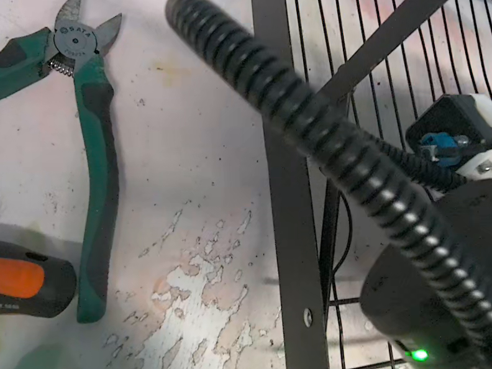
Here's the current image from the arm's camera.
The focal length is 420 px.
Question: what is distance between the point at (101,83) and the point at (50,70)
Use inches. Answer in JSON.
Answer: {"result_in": 1.3}

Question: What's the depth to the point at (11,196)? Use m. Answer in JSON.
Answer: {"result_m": 0.236}

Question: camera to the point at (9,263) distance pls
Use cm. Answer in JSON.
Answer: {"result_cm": 19.9}

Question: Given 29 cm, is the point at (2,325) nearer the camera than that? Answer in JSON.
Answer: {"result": true}

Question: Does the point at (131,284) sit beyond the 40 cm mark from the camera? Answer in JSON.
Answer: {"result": false}

